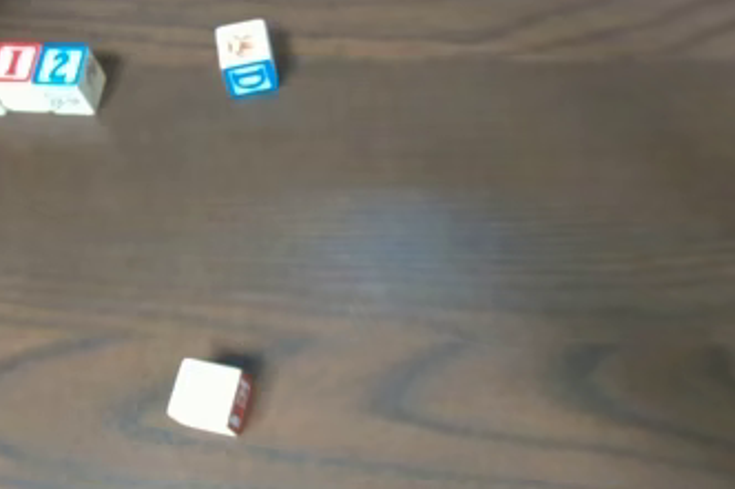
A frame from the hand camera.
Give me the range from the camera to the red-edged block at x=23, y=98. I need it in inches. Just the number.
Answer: 17
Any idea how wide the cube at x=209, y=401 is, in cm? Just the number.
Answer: 4
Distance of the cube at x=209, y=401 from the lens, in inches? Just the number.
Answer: 14
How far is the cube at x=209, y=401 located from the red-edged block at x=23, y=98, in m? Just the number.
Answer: 0.23
